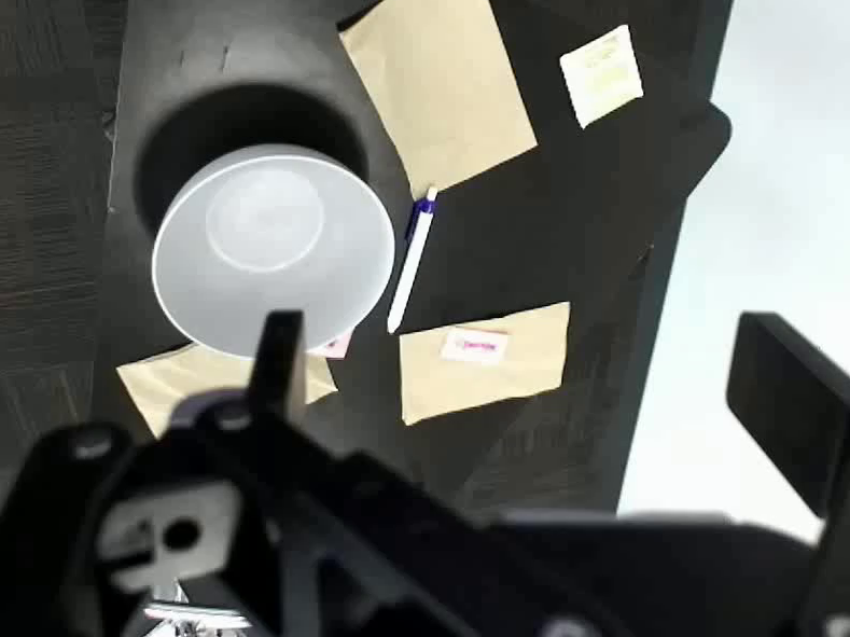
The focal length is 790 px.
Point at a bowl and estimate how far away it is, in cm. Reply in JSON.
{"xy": [277, 236], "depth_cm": 61.5}
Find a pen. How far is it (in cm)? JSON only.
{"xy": [426, 204], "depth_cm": 62.5}
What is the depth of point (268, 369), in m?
0.131
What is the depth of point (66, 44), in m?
1.467
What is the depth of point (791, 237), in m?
1.548
